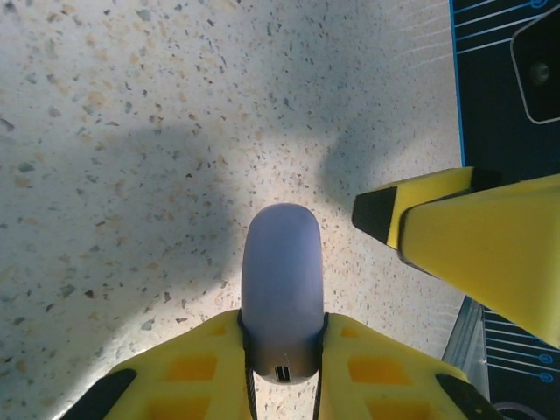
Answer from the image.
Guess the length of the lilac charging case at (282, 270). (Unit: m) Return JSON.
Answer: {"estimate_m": 0.044}
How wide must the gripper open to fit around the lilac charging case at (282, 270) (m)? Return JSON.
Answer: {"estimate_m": 0.019}
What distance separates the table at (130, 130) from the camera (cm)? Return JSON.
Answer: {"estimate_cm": 10.0}
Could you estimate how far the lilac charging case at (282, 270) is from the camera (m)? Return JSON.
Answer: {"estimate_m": 0.077}
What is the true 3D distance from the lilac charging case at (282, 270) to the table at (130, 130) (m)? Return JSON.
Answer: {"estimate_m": 0.062}
